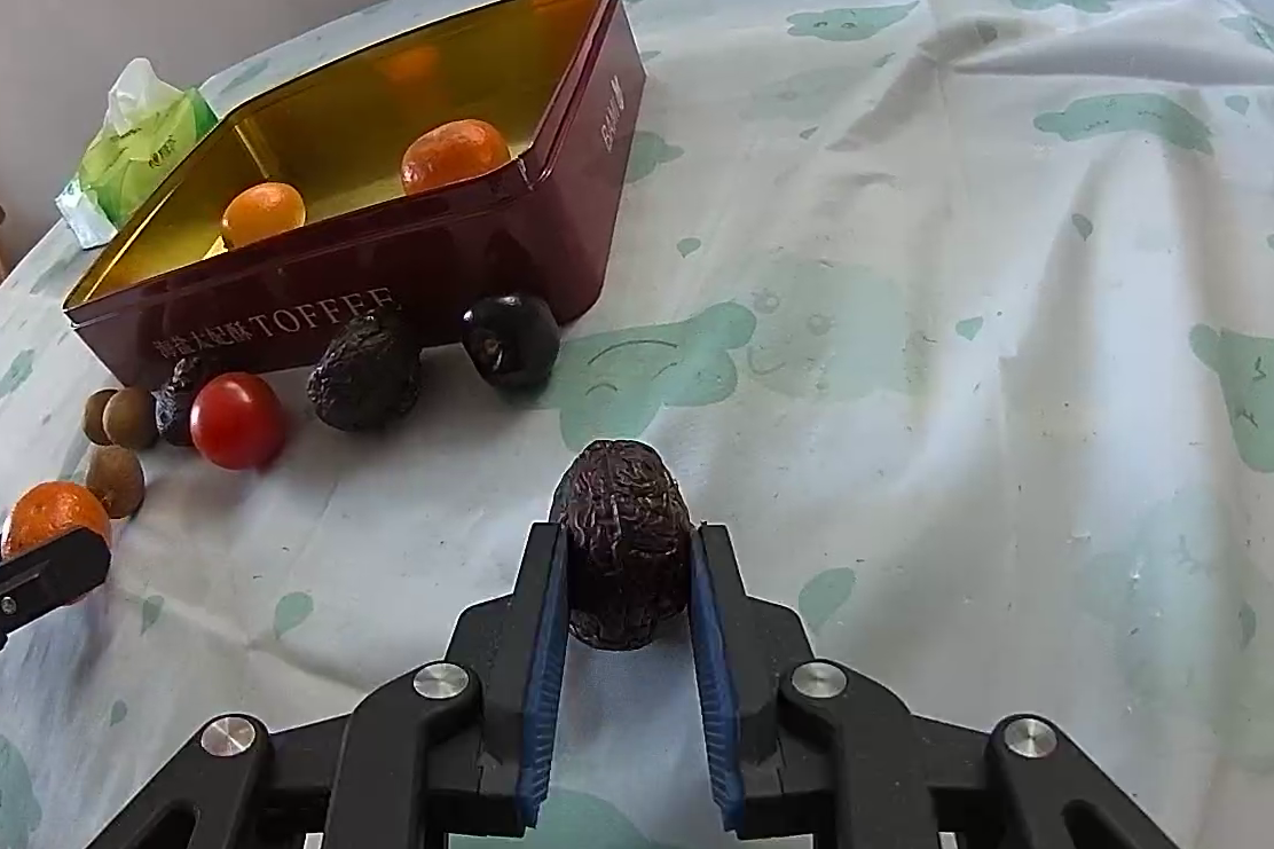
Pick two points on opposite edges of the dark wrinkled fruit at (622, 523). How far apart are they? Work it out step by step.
Physical size ≈ 3.9 cm
Edge pixels: (606, 438), (645, 645)
Size in the image = √((645 − 606)² + (645 − 438)²) = 211 px
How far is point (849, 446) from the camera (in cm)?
14.5
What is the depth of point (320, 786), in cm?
6.5
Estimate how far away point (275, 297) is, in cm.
20.5
